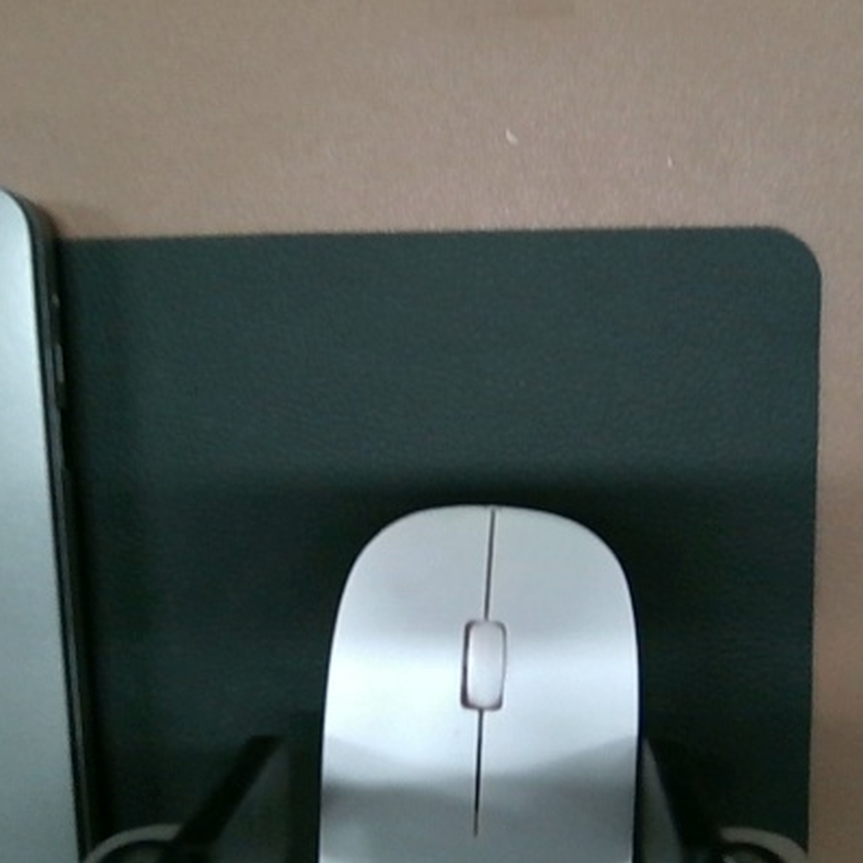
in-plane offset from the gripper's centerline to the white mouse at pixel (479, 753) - 0.1 inches right / 0.5 inches up
